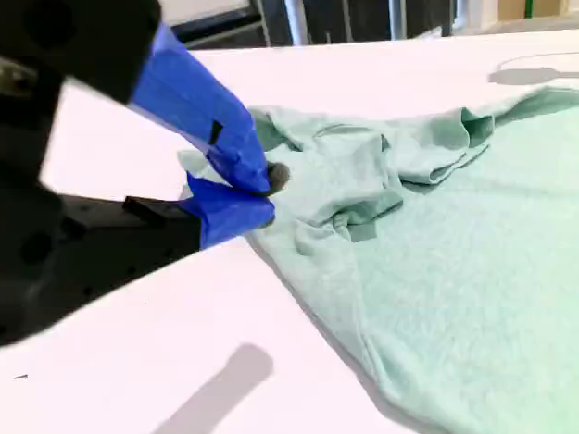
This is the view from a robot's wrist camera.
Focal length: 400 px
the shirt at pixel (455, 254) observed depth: 20 centimeters.
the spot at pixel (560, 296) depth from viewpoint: 17 centimeters.
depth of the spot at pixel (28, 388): 19 centimeters.
